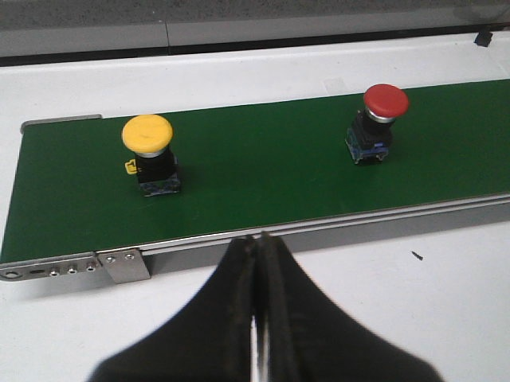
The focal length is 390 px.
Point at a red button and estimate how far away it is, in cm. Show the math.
Position in the image: (386, 101)
Endpoints: (364, 101), (408, 101)
Span in pixels = 408 - 364 = 44 px
Actual span: about 3.6 cm
Distance from the camera = focal length * actual span / span in pixels = 390 * 3.6 / 44 = 31.9 cm
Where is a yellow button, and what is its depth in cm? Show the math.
Position in the image: (147, 133)
Endpoints: (122, 133), (172, 133)
Span in pixels = 172 - 122 = 50 px
Actual span: about 3.8 cm
Distance from the camera = focal length * actual span / span in pixels = 390 * 3.8 / 50 = 29.6 cm
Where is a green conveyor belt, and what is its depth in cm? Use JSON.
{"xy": [269, 163], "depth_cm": 38.6}
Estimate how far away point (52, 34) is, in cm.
51.4
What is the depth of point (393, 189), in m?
0.376
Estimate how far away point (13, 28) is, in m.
0.494
